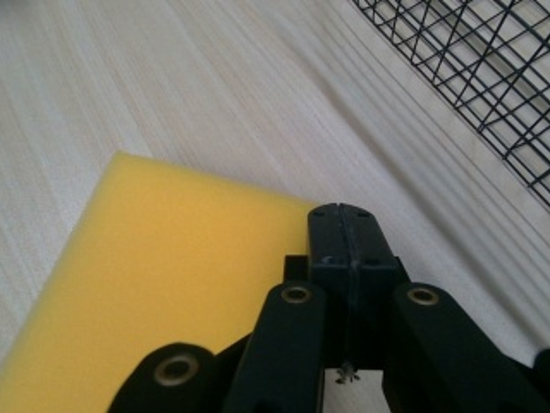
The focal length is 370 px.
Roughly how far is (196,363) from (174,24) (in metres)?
0.163

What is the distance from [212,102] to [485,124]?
0.348 ft

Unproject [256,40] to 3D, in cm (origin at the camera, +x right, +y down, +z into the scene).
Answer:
(-0.8, -7.4, 16.6)

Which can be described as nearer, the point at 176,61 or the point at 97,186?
the point at 97,186

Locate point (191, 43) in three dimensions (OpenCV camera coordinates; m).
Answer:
(-0.037, -0.073, 0.170)

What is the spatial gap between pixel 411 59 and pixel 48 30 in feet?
0.554

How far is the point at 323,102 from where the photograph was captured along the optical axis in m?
0.151

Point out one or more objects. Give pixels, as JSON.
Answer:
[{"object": "sponge", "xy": [152, 284]}]

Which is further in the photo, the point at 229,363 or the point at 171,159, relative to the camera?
the point at 171,159

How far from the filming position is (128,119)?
0.527ft

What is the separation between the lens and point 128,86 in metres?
0.166

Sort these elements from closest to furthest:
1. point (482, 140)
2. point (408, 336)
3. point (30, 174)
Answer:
point (408, 336) < point (482, 140) < point (30, 174)

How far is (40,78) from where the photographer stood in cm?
17.4

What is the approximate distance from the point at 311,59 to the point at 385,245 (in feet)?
0.345

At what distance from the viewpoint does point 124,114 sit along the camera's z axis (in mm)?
162

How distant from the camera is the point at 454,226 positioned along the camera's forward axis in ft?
0.419

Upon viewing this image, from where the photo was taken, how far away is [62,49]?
0.586 feet

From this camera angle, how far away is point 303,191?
139 mm
